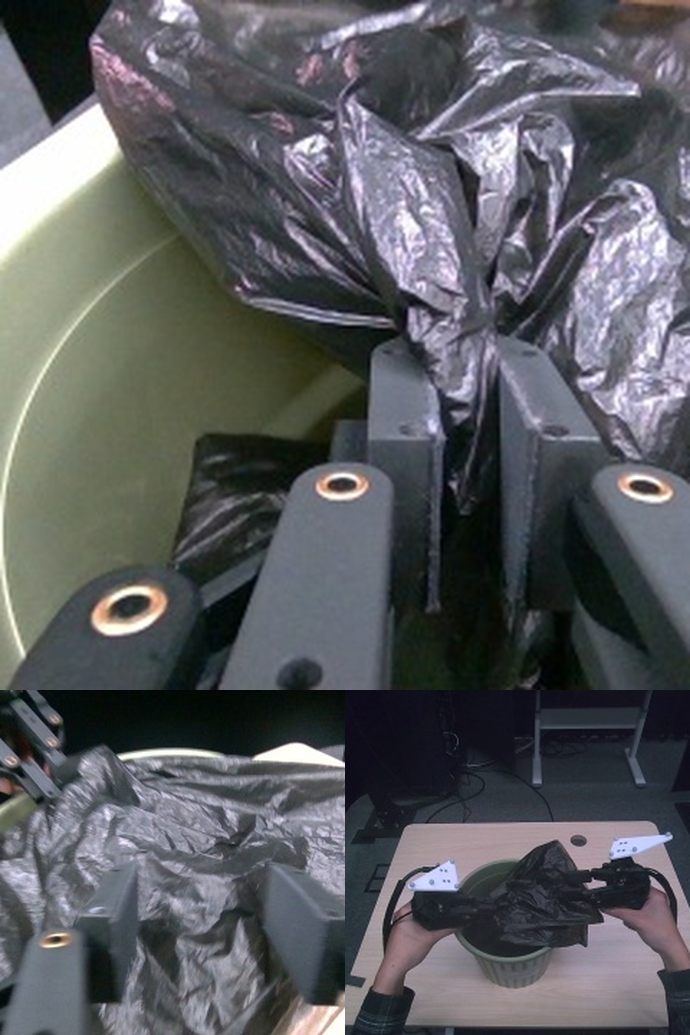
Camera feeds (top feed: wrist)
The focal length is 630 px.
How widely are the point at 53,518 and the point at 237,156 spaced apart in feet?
0.335

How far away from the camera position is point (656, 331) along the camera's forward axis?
110 mm

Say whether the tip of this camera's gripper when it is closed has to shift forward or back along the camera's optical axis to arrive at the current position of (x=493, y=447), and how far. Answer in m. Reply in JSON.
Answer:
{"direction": "back", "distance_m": 0.020}

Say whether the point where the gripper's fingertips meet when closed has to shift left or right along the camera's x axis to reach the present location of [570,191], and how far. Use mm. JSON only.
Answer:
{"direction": "right", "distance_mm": 31}

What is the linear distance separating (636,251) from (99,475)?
0.152m

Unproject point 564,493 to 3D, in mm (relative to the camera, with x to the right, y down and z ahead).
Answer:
(28, 19, 78)

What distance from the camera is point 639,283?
0.119 meters

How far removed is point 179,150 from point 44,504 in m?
0.093

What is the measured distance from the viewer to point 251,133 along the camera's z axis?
13.3 centimetres

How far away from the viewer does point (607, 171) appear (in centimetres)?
14.4

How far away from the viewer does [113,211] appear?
17.8 cm

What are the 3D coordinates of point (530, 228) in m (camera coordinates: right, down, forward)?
(0.039, -0.024, 0.127)

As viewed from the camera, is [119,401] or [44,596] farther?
[119,401]

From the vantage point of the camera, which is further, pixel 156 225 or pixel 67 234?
pixel 156 225

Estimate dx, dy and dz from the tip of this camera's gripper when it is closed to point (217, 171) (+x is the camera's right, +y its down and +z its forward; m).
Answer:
(-0.047, -0.045, 0.023)

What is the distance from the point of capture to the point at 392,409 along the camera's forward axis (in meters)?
0.085

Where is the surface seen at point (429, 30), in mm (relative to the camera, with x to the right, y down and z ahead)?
(21, -76, 149)

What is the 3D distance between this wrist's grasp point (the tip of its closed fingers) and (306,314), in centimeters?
3.3

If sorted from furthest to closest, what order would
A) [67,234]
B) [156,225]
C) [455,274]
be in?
[156,225]
[67,234]
[455,274]

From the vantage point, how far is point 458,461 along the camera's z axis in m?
0.092

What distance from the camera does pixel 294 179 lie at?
0.408ft

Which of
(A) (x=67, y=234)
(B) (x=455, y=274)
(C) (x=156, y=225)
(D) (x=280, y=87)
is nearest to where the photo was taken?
(B) (x=455, y=274)

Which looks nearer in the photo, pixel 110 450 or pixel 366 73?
pixel 366 73

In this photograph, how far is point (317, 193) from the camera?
0.408 ft

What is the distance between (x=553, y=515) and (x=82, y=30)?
1782mm

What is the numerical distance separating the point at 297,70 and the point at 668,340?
0.100m
